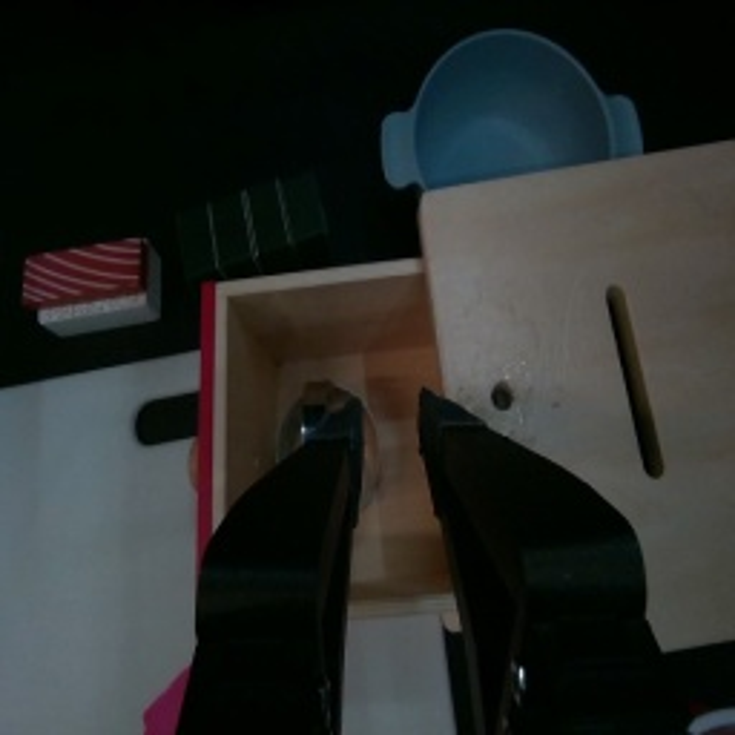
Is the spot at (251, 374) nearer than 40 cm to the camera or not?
yes

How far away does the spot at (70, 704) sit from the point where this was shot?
Its depth is about 25.3 cm.

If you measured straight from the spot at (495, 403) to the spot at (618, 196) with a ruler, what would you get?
roughly 9.0 cm

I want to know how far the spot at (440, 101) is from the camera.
30.3 cm or so.

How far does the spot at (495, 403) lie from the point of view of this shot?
Maybe 17.8 cm.

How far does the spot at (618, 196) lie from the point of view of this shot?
Somewhere near 19.4 cm.

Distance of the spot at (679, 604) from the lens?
15.7 cm, roughly.

